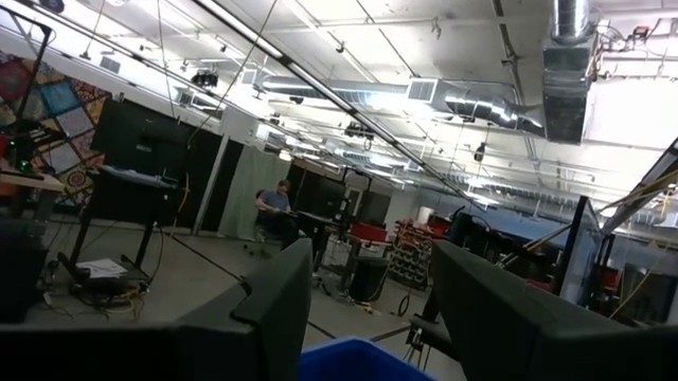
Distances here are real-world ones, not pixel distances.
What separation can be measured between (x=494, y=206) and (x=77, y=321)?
5275 millimetres

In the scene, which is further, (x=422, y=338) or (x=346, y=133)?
(x=346, y=133)

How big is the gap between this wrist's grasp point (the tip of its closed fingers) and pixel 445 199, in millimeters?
5722

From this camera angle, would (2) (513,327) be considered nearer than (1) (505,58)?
Yes

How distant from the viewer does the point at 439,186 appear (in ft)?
18.554

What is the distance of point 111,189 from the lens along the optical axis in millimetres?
2870

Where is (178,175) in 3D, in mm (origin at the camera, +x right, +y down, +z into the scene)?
(-1520, -172, 3175)

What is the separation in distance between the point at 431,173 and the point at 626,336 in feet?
18.813

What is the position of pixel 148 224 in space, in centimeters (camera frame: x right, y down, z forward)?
(-174.0, 28.1, 307.2)

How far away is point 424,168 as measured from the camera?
18.486 ft

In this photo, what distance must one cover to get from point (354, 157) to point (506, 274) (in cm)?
589.4

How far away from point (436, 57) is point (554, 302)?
3.878 meters

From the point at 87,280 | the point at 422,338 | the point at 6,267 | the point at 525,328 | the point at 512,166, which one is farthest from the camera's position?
the point at 512,166

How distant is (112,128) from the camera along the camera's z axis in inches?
111.05

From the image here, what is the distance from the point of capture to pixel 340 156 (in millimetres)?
5974

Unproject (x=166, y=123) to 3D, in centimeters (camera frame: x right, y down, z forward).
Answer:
(-159.8, -64.3, 311.1)

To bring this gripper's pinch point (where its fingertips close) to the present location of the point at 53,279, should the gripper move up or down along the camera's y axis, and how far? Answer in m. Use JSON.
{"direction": "down", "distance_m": 0.672}

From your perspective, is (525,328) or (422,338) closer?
(525,328)

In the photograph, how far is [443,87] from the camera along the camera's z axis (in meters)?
3.729

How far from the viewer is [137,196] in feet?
9.757

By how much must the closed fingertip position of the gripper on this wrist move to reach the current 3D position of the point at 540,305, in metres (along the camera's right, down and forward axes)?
(0.027, 0.002, -0.046)

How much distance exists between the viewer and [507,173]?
5.341 m

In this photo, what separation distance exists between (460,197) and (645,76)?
121.65 inches

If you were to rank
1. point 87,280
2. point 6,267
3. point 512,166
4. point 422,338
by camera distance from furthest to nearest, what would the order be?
point 512,166
point 87,280
point 6,267
point 422,338

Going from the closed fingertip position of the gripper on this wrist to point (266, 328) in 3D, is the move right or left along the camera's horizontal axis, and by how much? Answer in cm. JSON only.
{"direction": "left", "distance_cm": 2.4}

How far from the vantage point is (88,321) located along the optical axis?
2.355 meters

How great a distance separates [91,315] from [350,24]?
337.5cm
